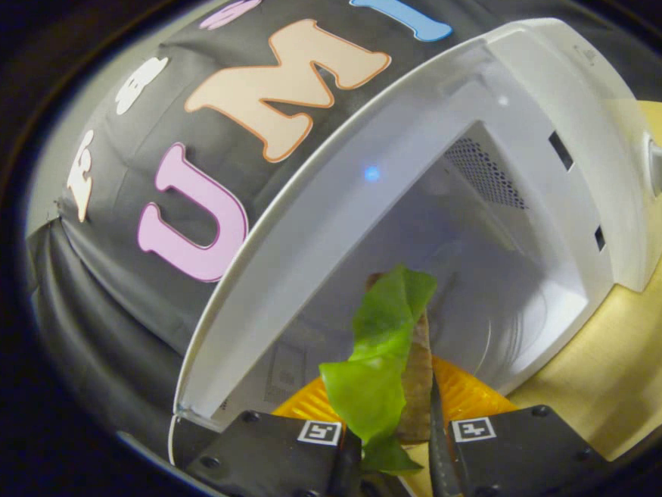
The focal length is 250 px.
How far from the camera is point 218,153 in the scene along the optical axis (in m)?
0.431

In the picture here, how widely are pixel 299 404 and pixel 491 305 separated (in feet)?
0.658

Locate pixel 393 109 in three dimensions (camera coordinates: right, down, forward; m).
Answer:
(0.017, -0.050, 0.063)

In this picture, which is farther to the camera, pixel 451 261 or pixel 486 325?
pixel 451 261

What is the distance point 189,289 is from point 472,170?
0.622 metres

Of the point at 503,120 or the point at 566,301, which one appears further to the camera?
the point at 566,301

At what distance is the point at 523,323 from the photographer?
150 millimetres

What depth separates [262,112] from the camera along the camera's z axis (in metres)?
0.400

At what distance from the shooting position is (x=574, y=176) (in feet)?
0.223

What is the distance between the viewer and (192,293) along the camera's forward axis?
0.527 m

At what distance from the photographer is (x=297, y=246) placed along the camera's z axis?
7.8 centimetres

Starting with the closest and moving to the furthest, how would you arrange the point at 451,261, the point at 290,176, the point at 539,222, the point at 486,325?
the point at 539,222, the point at 486,325, the point at 451,261, the point at 290,176

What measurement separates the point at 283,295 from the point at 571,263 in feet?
0.560

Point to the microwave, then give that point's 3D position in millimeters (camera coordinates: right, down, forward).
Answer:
(510, 151), at (70, -47, 71)

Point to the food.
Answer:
(389, 357)

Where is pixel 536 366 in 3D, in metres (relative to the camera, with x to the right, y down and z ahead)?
(0.167, 0.117, 0.125)

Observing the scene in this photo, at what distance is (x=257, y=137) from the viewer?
0.420 meters

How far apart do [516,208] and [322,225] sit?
0.391 feet

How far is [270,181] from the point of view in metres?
0.454
